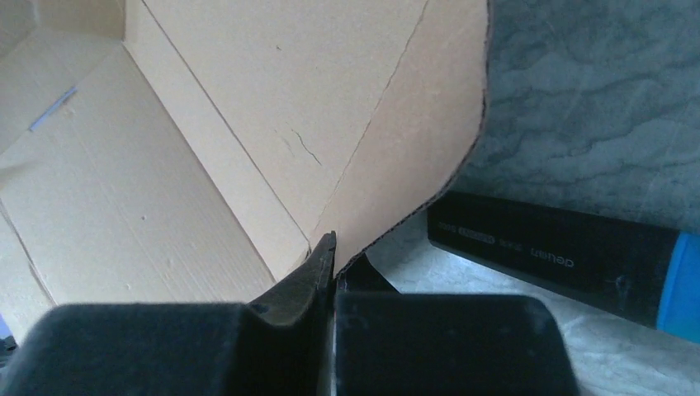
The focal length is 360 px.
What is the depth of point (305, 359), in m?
0.053
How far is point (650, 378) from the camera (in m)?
0.107
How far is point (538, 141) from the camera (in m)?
0.113
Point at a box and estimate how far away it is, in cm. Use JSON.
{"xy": [224, 128], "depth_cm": 24.9}
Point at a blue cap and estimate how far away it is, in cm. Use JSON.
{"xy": [678, 307], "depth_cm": 8.3}
